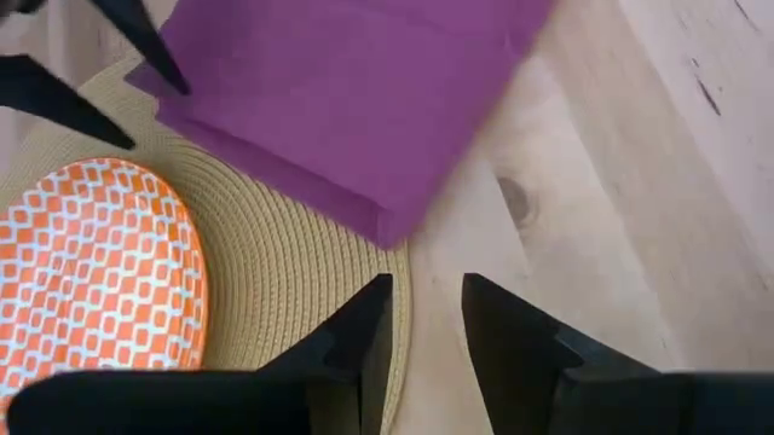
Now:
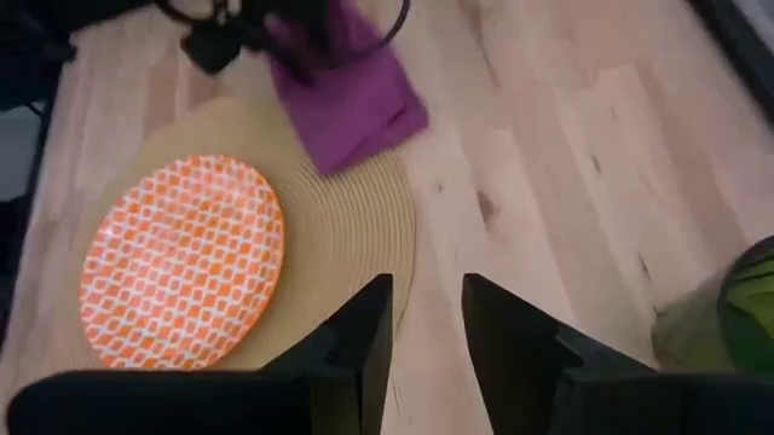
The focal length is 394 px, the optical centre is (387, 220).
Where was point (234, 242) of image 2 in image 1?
[144, 286]
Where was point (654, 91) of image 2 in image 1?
out of view
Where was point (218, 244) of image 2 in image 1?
[124, 292]
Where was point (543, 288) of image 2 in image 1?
[633, 325]
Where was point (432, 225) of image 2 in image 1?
[431, 231]
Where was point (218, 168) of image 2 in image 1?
[107, 178]
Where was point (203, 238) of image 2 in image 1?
[104, 285]
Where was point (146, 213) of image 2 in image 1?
[27, 256]
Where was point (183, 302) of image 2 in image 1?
hidden
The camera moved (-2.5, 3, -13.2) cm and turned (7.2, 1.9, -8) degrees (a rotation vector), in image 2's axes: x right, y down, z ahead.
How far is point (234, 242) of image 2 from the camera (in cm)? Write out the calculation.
In image 1: (144, 286)
Lens distortion: small
Corrected for the turn = (144, 286) rotated by (-7.2, -1.9, 8) degrees = (109, 303)
Parallax in x = 109 - 234 = -125 px
Pixels from centre = 109 - 387 = -278 px
Depth = (focal length * move right - pixels from centre * move ahead) / parallax = (394 * (-2.5) - (-278) * (-13.2)) / (-125) = (-985 - 3669.6) / (-125) = -4654.6 / (-125) = 37.2 cm
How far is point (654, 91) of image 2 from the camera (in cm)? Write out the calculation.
In image 1: out of view, so can't triangulate
Depth ≈ 33.3 cm
